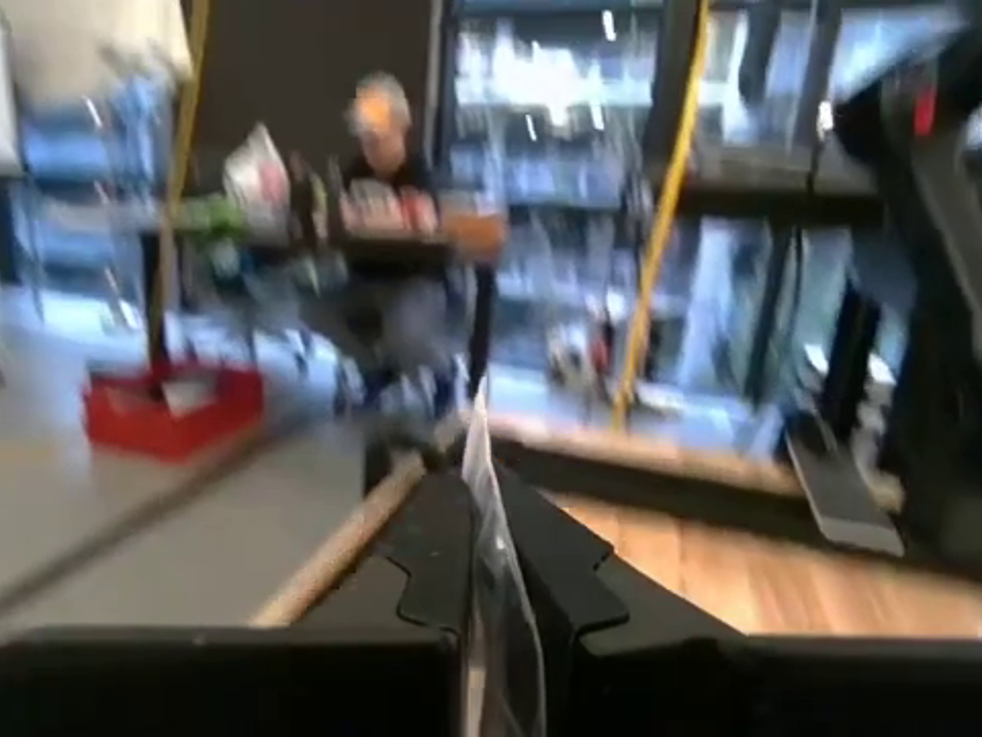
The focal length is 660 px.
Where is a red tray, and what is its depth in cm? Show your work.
Position in the image: (131, 422)
Opposite edges: (84, 412), (262, 412)
Size in pixels = 262 - 84 = 178 px
Actual size ≈ 62.1 cm
Depth = focal length * actual size / size in pixels = 660 * 62.1 / 178 = 230.3 cm
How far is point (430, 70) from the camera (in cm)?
303.0
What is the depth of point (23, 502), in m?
1.92
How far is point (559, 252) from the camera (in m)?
3.21
